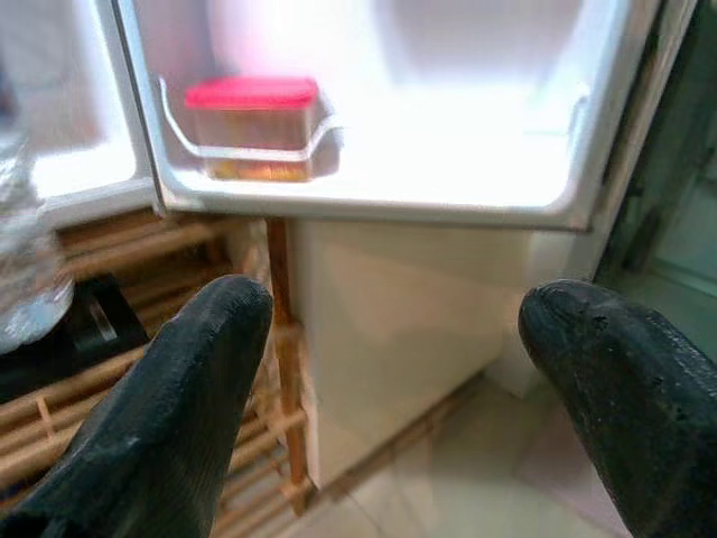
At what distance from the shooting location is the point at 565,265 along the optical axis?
0.853m

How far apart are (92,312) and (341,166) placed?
0.363m

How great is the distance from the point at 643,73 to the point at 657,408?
32.6cm

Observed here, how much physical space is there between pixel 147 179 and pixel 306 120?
0.627 ft

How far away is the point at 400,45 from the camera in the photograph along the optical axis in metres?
0.338

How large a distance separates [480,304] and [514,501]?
36.4 centimetres

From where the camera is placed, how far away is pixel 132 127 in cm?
41.9

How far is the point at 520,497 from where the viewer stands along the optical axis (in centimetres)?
83.3

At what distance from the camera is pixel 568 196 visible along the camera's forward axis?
33.7cm

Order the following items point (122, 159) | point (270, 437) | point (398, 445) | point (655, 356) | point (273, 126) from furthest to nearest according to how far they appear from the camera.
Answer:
point (398, 445) → point (270, 437) → point (122, 159) → point (273, 126) → point (655, 356)

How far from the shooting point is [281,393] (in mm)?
674

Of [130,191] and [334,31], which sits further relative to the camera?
[130,191]

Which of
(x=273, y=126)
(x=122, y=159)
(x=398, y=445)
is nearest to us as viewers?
(x=273, y=126)

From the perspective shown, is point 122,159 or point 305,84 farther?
point 122,159

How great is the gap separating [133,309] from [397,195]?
38.9 cm

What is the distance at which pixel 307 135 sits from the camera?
35.6 centimetres

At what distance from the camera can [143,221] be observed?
0.457 meters

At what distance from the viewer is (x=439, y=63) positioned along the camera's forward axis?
1.099ft

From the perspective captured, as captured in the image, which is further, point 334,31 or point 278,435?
point 278,435

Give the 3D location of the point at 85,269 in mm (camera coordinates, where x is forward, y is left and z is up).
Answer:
(408, 245, -5)

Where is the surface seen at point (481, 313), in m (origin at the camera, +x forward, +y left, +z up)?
(0.870, -0.235, -0.094)

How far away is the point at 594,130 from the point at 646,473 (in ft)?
0.997

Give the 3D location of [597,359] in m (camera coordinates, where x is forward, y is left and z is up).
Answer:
(0.077, -0.041, -0.016)
